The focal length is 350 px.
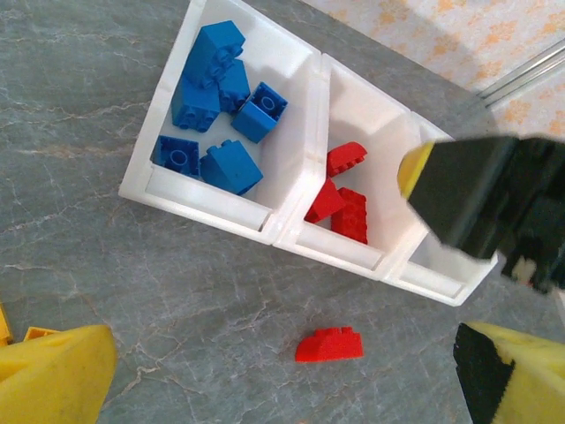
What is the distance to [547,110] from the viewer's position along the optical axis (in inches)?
26.46

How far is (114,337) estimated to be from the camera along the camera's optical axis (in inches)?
8.79

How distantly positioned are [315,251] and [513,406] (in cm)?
22.3

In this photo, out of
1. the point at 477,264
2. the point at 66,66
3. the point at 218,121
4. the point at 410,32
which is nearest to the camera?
the point at 66,66

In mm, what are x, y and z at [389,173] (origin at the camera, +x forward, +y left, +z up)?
(356, -115, 40)

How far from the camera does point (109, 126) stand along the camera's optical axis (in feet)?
0.89

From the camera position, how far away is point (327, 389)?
0.957 ft

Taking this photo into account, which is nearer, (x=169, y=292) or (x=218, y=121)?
(x=169, y=292)

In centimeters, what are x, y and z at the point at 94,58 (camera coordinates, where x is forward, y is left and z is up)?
(28.5, 15.2, 12.8)

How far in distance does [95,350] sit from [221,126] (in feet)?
0.87

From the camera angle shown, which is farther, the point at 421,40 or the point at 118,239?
the point at 421,40

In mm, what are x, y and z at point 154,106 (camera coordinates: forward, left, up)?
(211, 75, 65)

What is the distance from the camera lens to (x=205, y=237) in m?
0.28

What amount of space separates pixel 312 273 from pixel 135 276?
0.513 ft

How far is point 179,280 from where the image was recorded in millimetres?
259

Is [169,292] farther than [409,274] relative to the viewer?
No

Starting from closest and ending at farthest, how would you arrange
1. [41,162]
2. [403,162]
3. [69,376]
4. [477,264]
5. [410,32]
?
[69,376] → [403,162] → [41,162] → [477,264] → [410,32]

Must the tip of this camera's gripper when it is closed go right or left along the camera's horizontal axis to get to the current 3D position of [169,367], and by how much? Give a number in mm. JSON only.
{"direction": "left", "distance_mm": 75}

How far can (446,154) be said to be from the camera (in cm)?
17.7

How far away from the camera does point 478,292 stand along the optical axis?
46.3cm

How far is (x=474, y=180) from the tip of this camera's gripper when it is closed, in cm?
12.6

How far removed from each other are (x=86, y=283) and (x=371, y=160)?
30.1cm

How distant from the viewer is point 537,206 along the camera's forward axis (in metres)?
0.15

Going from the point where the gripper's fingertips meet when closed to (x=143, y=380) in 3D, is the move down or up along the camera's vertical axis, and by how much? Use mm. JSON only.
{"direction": "down", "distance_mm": 74}

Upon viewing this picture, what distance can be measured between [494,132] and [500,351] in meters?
0.76

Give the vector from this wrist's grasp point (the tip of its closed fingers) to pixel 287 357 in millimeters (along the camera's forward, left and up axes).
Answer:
(189, -6, -83)

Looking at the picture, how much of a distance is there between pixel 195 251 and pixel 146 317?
60 mm
